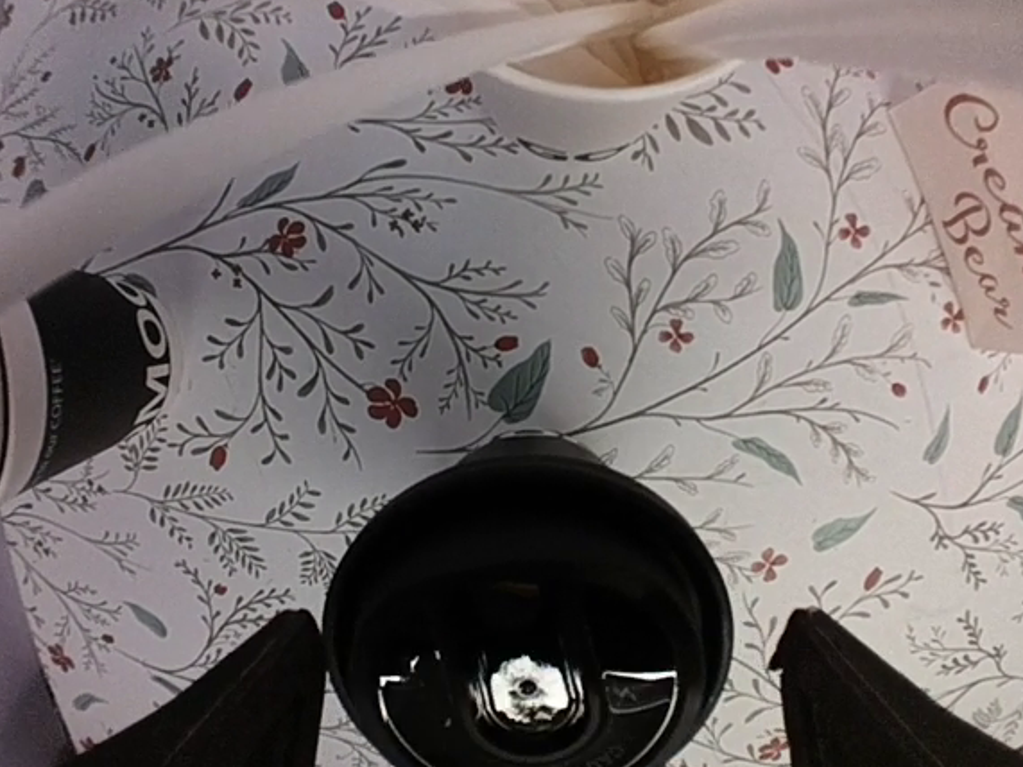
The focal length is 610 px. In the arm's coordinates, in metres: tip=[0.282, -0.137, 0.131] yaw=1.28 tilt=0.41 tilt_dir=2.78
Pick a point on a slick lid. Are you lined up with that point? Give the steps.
Slick lid: pixel (522, 547)
Where the gripper would land: (551, 629)
Offset right in the picture: about -0.005 m
Offset up in the picture: about 0.015 m
Picture right, in the arm's axes = (cos(yaw), sin(yaw)) = (cos(1.28), sin(1.28)) = (0.287, 0.958)
Picture up, in the arm's axes = (-sin(yaw), cos(yaw)) = (-0.958, 0.287)
Move = offset right * picture right + offset up * picture up = -0.005 * (0.287, 0.958) + 0.015 * (-0.958, 0.287) = (-0.016, 0.000) m
Target = tip + move = (0.282, -0.137) + (-0.016, 0.000) = (0.266, -0.137) m
Distance to move = sqrt((-0.016)^2 + 0.000^2) = 0.016 m
Lined up (within 0.02 m)? 0.016 < 0.02, so yes
